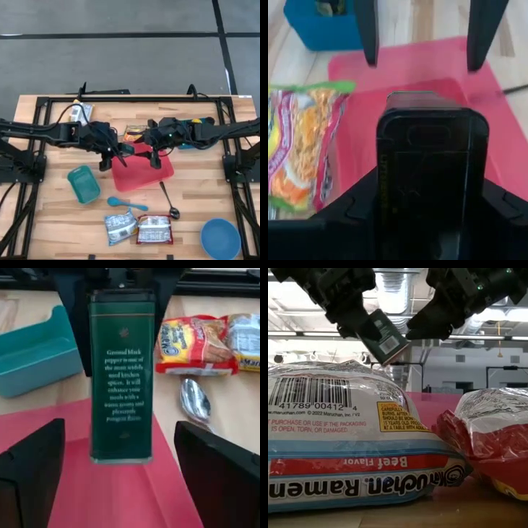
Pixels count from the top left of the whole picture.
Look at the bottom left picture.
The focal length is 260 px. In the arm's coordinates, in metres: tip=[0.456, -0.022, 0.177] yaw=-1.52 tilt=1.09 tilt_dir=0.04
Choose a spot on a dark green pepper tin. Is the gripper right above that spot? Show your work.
Dark green pepper tin: pixel (120, 374)
Where the gripper would land: (118, 455)
Gap right in the image ~ -0.001 m
Gap up in the image ~ 0.026 m
Image right, in the arm's axes = (cos(yaw), sin(yaw)) = (cos(-1.52), sin(-1.52)) = (0.051, -0.999)
Image up, in the arm's axes = (-sin(yaw), cos(yaw)) = (0.999, 0.051)
Move = gap right * image right + gap up * image up = -0.001 * (0.051, -0.999) + 0.026 * (0.999, 0.051) = (0.026, 0.002) m
New position = tip + move = (0.456, -0.022) + (0.026, 0.002) = (0.482, -0.020) m
Distance to move = sqrt(0.026**2 + 0.002**2) = 0.026 m
Lined up (within 0.02 m)? 0.026 >= 0.02, so no
